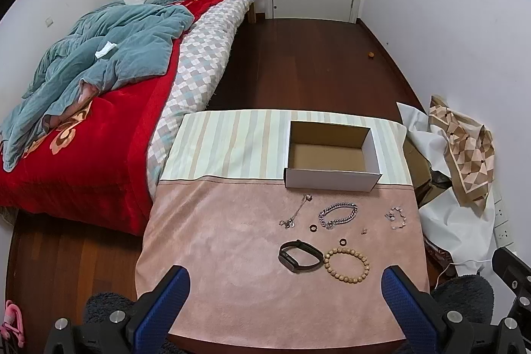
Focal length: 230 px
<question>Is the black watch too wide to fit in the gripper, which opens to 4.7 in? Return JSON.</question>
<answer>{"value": false}</answer>
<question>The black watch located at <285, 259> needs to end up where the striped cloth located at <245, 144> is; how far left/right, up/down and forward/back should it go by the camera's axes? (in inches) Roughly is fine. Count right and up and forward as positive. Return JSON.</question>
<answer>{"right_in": -3, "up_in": 9, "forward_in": 4}</answer>
